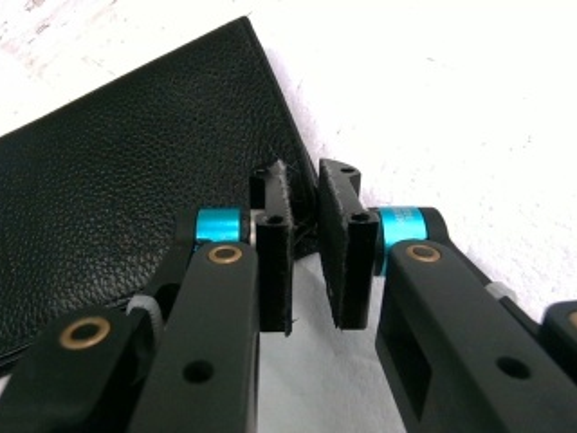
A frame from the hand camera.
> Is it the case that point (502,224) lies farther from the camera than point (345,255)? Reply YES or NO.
YES
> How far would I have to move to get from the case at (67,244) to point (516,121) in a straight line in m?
0.143 m
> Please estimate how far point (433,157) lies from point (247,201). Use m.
0.061 m
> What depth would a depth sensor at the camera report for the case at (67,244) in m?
0.116 m
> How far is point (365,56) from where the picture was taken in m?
0.150 m
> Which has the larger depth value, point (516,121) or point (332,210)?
Point (516,121)
